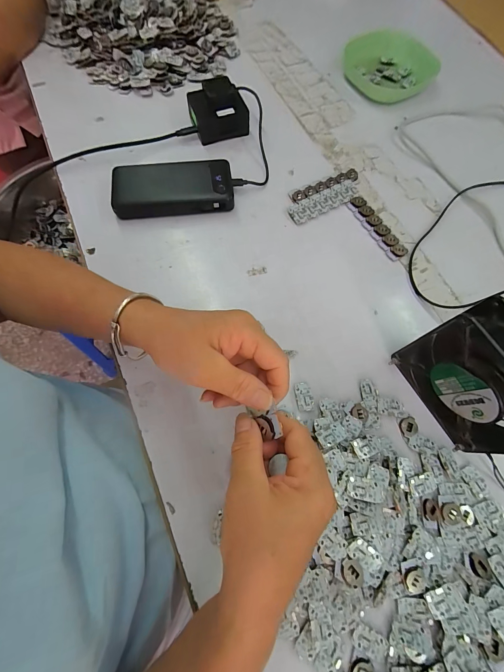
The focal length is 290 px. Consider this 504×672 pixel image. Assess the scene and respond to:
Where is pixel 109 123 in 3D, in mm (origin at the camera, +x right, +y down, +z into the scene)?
(-218, -324, 446)

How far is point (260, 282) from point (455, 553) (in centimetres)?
33.5

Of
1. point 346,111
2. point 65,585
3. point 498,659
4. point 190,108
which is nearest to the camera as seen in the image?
point 65,585

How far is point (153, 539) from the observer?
0.264m

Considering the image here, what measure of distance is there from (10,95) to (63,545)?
2.746 ft

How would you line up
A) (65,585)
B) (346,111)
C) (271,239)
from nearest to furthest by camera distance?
(65,585), (271,239), (346,111)

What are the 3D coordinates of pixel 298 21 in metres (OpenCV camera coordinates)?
(0.103, -0.698, 0.651)

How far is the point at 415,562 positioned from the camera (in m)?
0.248

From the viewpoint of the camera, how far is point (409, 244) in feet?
1.263

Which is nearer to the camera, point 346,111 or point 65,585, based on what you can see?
point 65,585

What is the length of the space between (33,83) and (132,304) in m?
0.535

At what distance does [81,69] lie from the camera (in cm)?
48.7

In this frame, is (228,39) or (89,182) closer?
(89,182)

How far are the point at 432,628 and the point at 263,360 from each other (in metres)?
0.277

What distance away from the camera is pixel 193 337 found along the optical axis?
20.0 cm

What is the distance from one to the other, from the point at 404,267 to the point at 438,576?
330mm

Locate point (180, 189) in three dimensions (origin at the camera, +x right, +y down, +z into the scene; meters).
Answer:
(-0.093, -0.190, 0.377)

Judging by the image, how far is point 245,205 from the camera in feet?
1.309

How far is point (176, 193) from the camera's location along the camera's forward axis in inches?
14.77

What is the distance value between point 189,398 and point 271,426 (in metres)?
0.124

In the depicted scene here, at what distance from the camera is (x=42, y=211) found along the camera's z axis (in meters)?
0.716

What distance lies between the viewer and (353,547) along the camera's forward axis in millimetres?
240

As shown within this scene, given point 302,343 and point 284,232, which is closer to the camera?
point 302,343
